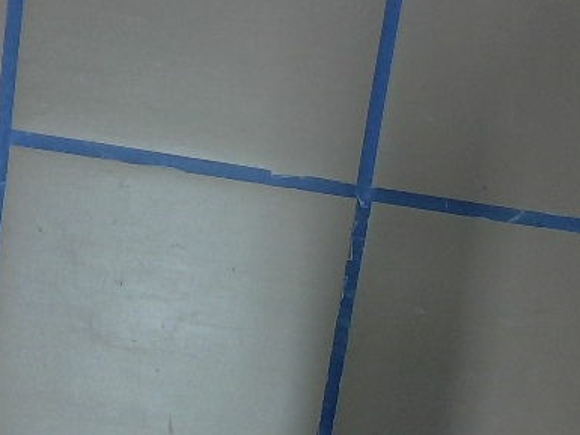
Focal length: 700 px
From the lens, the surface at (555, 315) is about 0.47 m away.
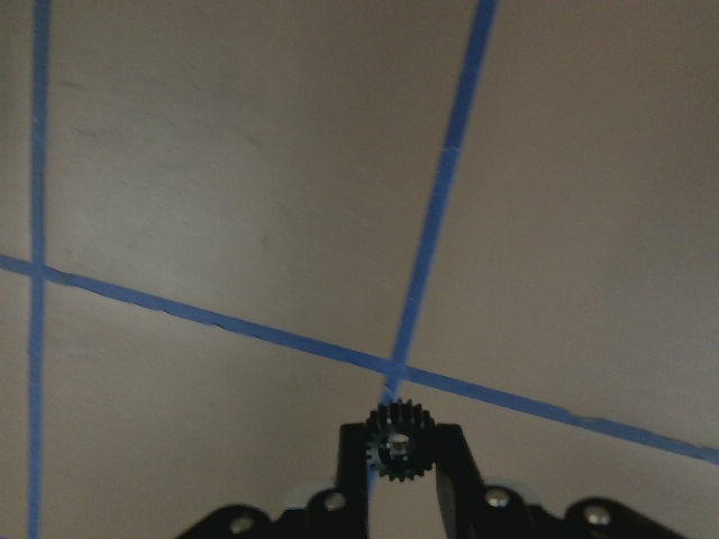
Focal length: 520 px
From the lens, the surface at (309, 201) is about 0.30 m away.
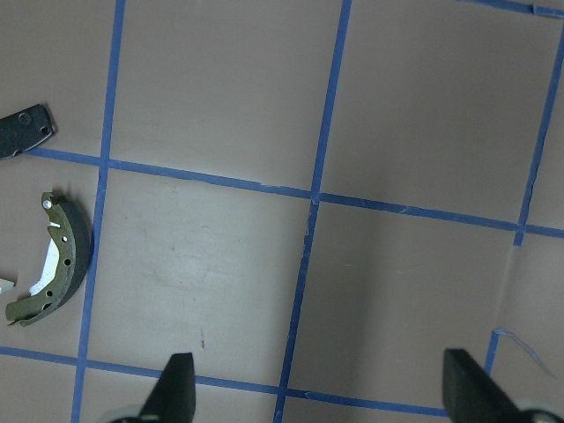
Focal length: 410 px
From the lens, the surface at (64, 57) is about 0.44 m away.
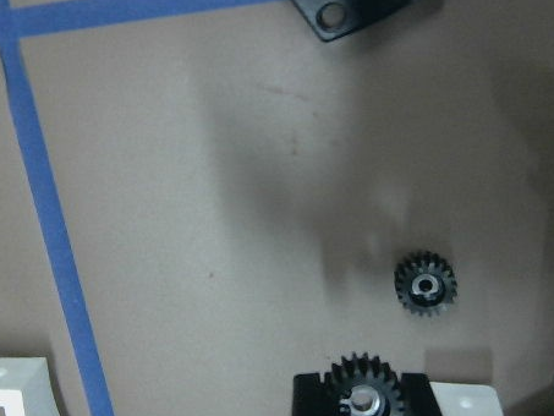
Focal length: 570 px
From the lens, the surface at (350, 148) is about 0.19 m away.
